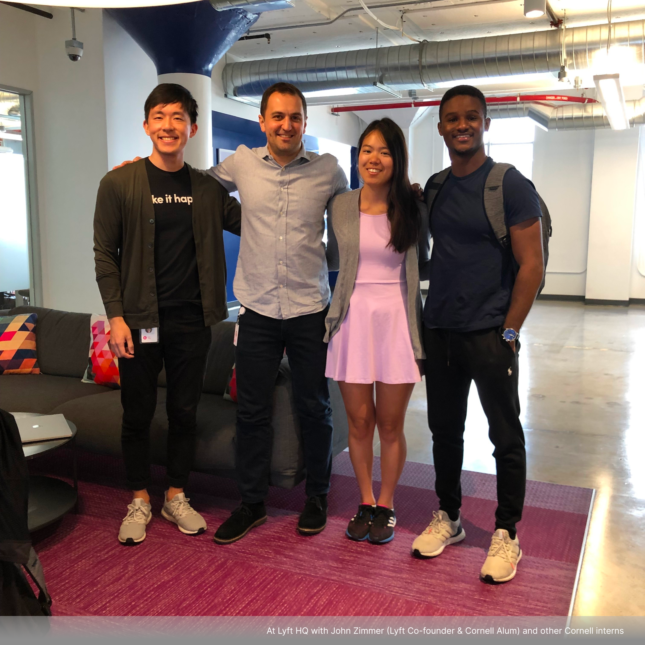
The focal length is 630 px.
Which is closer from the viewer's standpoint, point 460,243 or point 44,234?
point 460,243

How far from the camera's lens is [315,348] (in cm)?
249

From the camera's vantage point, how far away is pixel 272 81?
738cm

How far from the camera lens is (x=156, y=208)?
2.43 m

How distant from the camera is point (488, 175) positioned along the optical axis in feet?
7.08

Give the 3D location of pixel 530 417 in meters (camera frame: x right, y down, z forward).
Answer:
(1.51, 0.69, 4.58)

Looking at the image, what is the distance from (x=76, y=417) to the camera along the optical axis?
10.1 feet

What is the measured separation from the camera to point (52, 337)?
3.88 metres

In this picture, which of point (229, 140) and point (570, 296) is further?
point (570, 296)

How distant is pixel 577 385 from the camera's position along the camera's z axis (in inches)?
218

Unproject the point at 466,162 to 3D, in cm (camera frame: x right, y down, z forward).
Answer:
(51, -56, 221)

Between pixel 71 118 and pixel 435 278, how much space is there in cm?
489

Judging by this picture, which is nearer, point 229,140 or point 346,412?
point 346,412

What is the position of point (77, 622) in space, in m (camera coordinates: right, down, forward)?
(-0.78, 0.96, 2.01)

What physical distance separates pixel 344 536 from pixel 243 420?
2.09 ft

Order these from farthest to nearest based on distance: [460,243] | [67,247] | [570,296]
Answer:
1. [570,296]
2. [67,247]
3. [460,243]

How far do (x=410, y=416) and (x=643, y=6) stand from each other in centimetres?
481

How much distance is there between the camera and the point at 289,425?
2707 mm

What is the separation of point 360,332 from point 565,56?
4891 mm

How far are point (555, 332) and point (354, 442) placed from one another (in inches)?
251

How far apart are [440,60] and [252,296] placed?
502 centimetres

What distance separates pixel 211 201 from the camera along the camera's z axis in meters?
2.51

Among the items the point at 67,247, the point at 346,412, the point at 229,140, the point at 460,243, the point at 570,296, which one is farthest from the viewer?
the point at 570,296
